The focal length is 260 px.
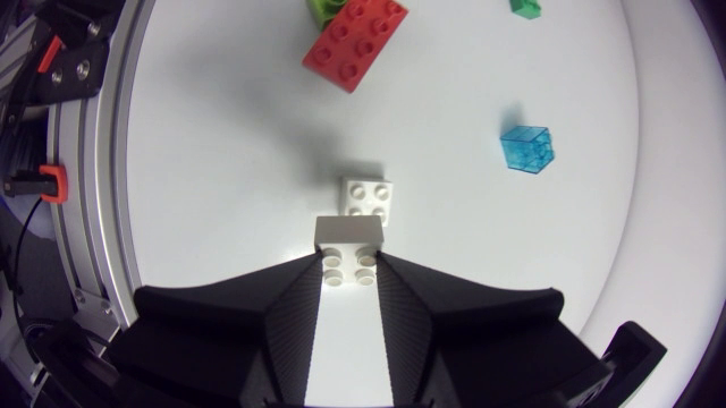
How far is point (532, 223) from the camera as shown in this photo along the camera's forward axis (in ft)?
0.795

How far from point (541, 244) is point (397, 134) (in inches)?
9.46

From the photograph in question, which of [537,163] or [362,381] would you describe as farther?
[362,381]

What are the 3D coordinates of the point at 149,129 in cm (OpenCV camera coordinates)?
(-15.1, -4.6, 14.4)

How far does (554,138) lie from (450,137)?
0.154m

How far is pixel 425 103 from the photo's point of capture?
0.185 meters

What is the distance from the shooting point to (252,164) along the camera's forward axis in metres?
0.168

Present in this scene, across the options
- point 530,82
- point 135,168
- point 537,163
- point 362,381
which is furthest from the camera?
point 362,381

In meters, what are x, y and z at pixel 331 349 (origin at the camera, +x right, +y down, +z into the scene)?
(-0.021, 0.155, 0.218)

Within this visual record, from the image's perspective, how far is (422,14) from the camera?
0.548 feet

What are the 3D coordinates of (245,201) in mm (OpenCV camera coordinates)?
(-76, 7, 173)

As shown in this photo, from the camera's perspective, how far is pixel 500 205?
0.224 meters

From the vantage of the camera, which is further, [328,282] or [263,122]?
[263,122]

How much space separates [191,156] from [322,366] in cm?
23.2

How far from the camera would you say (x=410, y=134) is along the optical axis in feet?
0.616

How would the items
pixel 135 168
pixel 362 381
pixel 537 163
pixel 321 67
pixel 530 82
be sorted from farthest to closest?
pixel 362 381 > pixel 530 82 > pixel 537 163 > pixel 135 168 > pixel 321 67

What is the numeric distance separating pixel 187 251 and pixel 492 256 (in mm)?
285

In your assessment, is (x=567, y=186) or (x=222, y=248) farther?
(x=567, y=186)

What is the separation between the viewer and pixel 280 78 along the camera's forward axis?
0.523 feet

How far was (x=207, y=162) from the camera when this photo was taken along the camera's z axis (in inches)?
6.32

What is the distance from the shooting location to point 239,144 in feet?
0.536

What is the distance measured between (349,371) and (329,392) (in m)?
0.049

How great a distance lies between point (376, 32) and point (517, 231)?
242 mm
